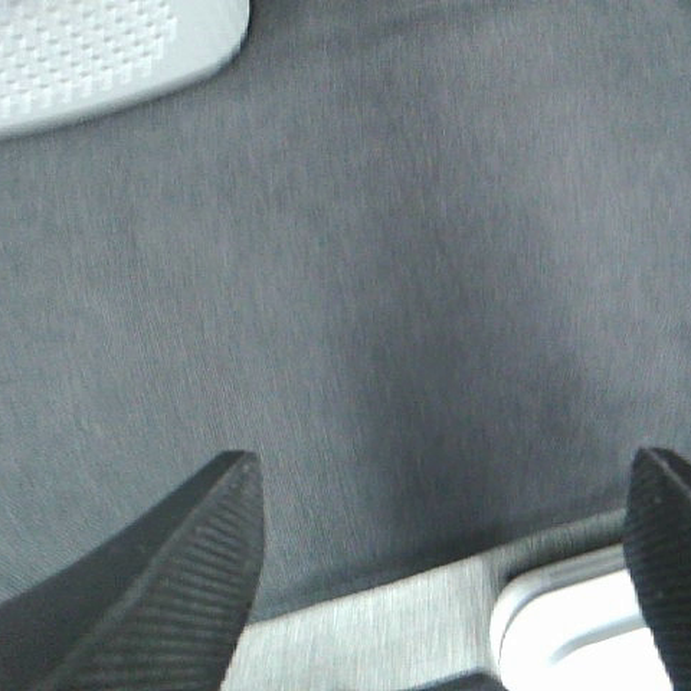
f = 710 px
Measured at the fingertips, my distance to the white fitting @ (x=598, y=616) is 0.240 m.
